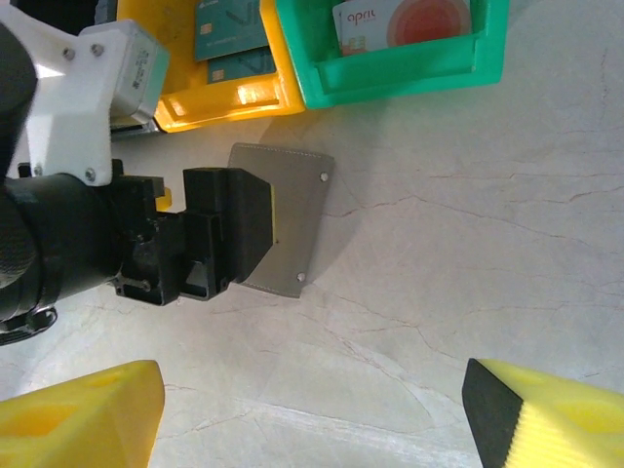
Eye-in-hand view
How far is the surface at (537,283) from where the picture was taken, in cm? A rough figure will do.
Approximately 23cm
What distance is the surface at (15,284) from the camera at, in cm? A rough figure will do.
Approximately 14cm
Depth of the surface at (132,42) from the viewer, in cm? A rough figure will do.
Approximately 18cm
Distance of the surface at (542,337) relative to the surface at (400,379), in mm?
Approximately 89mm
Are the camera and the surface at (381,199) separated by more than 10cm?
Yes
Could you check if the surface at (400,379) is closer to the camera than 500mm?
Yes
